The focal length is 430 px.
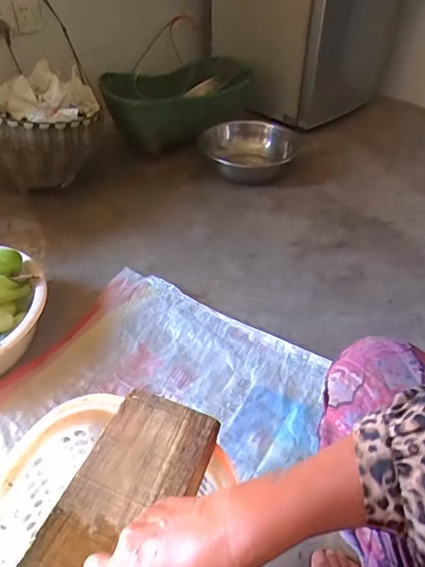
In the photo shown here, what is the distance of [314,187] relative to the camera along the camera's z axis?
1422 mm

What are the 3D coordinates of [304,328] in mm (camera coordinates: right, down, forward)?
(211, 103, 992)

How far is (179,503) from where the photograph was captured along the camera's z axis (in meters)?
0.33

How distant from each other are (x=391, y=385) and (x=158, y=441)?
277 mm

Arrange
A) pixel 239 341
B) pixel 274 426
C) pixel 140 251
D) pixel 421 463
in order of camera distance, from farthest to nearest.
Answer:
pixel 140 251 → pixel 239 341 → pixel 274 426 → pixel 421 463

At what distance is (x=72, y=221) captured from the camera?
1.39 metres

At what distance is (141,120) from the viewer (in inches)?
54.13

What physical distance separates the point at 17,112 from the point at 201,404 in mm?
981

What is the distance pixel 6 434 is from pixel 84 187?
80.1cm

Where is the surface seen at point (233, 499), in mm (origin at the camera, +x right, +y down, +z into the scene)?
(15, 155, 311)

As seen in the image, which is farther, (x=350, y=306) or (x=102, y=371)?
(x=350, y=306)

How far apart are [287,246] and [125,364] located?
1.885ft

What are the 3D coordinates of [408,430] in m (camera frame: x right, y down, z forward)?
(0.140, 0.105, 0.309)

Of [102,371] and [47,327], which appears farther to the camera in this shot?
[47,327]

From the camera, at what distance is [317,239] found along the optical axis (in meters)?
1.24

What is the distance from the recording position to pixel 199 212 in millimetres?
1384

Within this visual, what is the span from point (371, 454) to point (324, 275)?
0.84m

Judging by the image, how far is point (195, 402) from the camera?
0.83 meters

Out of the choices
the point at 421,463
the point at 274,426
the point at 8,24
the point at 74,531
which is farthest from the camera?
the point at 8,24

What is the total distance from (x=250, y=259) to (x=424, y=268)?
1.537ft

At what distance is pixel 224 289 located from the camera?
1069 millimetres

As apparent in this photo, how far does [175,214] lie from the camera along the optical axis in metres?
1.41

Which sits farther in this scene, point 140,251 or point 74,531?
point 140,251
